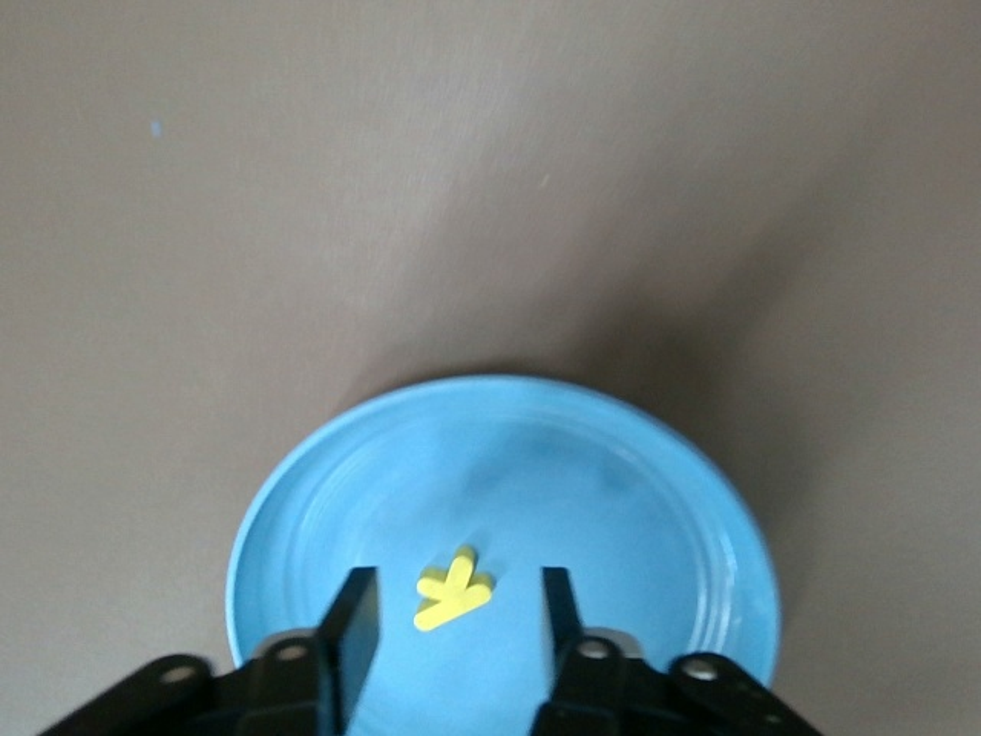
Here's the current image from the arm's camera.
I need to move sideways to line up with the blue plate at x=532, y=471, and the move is 23 millimetres to the right.
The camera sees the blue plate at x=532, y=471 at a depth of 210 millimetres.
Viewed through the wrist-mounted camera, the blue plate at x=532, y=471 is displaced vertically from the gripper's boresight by 24 millimetres up.
